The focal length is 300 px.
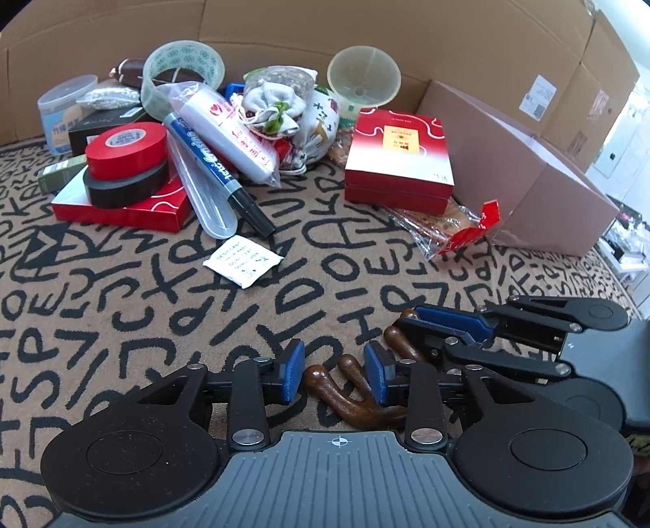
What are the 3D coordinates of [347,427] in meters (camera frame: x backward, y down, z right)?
(-0.144, 0.079, 0.005)

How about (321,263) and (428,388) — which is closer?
(428,388)

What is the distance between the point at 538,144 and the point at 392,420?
647mm

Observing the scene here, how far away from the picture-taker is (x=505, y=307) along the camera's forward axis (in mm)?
169

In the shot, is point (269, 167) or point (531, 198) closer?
point (269, 167)

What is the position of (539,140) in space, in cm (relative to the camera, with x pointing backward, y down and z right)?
(-49.5, -28.8, 43.1)

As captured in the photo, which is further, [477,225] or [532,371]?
[477,225]

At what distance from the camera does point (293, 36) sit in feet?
1.013

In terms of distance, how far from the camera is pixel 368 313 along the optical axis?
0.203 m

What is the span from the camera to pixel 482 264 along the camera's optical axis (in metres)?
0.285

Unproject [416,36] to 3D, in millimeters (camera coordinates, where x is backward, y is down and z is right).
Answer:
(-331, -351, 115)

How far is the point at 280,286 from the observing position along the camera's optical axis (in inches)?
7.81

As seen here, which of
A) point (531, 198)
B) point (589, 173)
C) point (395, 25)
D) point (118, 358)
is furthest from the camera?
point (589, 173)

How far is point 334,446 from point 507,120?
633 millimetres

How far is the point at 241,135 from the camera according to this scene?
0.216m

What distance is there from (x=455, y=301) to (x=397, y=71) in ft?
0.953

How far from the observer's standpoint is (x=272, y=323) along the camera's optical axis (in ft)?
0.583

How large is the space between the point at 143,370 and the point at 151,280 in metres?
0.064

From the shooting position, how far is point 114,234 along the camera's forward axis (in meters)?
0.187

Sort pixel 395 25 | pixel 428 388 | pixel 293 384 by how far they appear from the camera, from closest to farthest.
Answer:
1. pixel 428 388
2. pixel 293 384
3. pixel 395 25

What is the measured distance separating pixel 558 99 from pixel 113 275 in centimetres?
77.9

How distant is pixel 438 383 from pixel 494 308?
0.109 meters

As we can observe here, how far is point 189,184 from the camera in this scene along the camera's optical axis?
20.8cm
